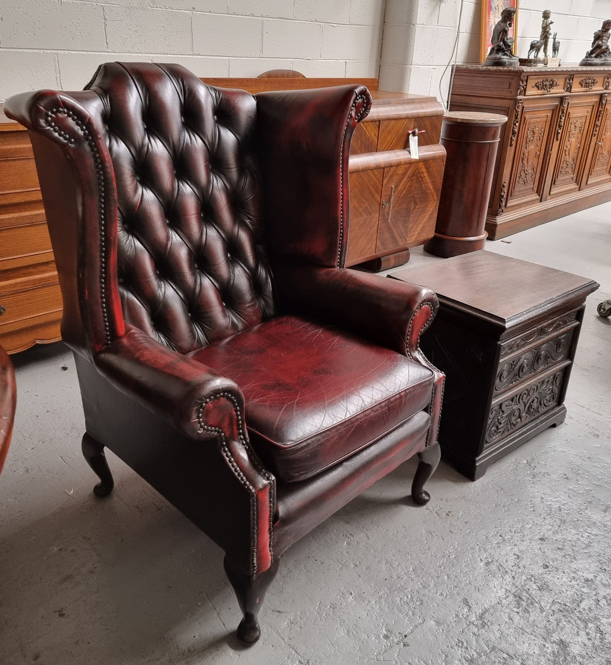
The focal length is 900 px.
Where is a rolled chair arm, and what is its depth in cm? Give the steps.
Location: (195, 417)
Edge pixels: (126, 330), (271, 561)
Size in the image = √((271 − 126)² + (561 − 330)²) = 273 px
Real size ≈ 51.3 cm
Depth = focal length × real size ÷ size in the image = 900 × 51.3 ÷ 273 = 169.1 cm
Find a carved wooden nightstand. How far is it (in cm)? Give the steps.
Location: (501, 351)
Edge pixels: (482, 475), (508, 257)
Size in the image = √((508 − 482)² + (475 − 257)²) = 220 px
Real size ≈ 54.9 cm
Depth = focal length × real size ÷ size in the image = 900 × 54.9 ÷ 220 = 224.6 cm
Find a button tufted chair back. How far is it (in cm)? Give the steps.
Location: (183, 204)
Edge pixels: (159, 64), (207, 344)
Size in the image = √((207 − 159)² + (344 − 64)²) = 284 px
Real size ≈ 64.6 cm
Depth = focal length × real size ÷ size in the image = 900 × 64.6 ÷ 284 = 204.7 cm
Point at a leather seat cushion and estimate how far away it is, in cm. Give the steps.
Location: (316, 391)
Edge pixels: (189, 354), (423, 408)
Size in the image = √((423 − 189)² + (408 − 354)²) = 240 px
Real size ≈ 50.1 cm
Depth = focal length × real size ÷ size in the image = 900 × 50.1 ÷ 240 = 187.9 cm
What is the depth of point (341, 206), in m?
2.095
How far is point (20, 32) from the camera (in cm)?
267.8
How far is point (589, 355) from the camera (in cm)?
291.9
